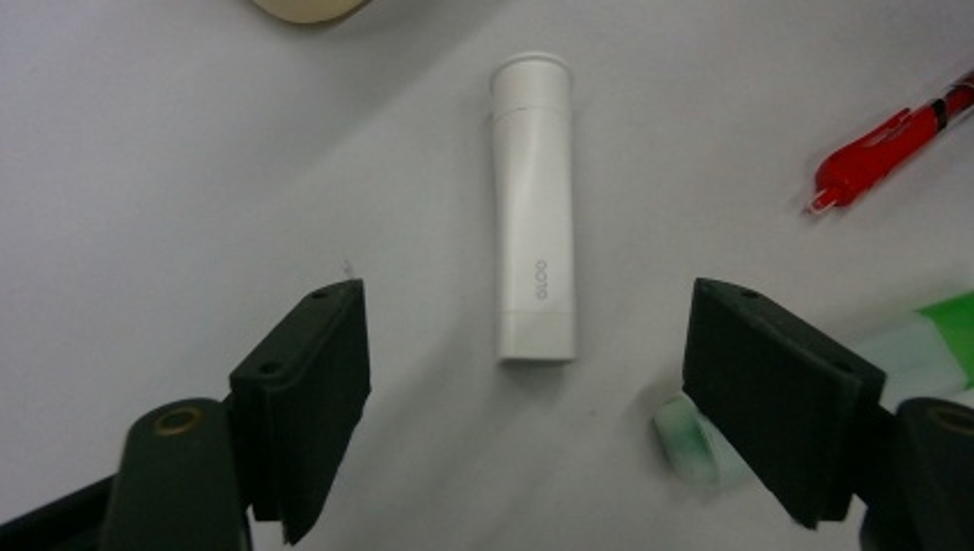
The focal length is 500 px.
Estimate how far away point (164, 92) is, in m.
0.16
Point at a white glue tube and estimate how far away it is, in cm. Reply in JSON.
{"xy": [531, 76], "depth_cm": 14.5}
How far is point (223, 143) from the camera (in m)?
0.16
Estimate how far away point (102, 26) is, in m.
0.17
